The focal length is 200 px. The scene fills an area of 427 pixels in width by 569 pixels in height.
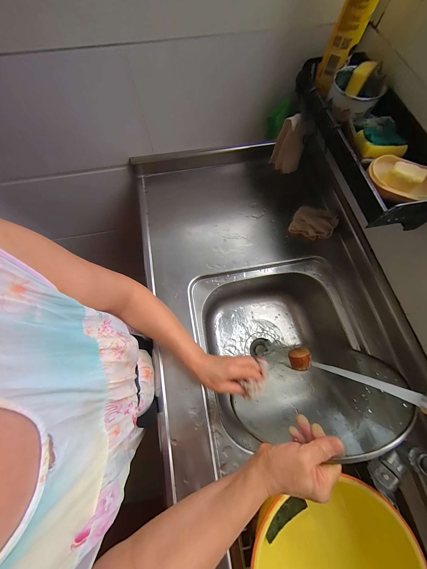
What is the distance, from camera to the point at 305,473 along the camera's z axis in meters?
0.25

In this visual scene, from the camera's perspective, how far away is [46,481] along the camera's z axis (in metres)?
0.16

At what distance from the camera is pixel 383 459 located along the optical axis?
1.270 ft

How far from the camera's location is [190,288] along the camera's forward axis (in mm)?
536

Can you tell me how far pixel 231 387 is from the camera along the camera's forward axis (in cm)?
38.3

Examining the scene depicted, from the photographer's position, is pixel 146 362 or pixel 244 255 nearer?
pixel 146 362

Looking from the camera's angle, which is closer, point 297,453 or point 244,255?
point 297,453

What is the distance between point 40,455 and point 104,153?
966mm

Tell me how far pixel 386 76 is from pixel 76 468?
0.79m

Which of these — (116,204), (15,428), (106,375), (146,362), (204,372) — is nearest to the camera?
(15,428)

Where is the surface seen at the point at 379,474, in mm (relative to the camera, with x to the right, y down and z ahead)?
(310, 356, 379)

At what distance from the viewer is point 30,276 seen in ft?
0.57

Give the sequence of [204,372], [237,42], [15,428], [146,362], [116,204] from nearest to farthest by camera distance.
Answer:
[15,428]
[204,372]
[146,362]
[237,42]
[116,204]

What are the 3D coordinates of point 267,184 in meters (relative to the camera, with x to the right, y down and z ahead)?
(0.191, -0.356, 0.702)

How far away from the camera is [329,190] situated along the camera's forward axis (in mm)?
677

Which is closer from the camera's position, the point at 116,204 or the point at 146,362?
the point at 146,362

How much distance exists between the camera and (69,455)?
184mm

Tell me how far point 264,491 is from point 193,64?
97.8cm

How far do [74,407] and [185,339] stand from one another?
0.22m

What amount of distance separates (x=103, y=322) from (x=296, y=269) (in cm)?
49.9

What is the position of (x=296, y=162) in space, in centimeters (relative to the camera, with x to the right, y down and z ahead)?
(23.6, -34.5, 56.0)

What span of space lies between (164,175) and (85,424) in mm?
712

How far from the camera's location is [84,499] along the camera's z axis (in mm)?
191
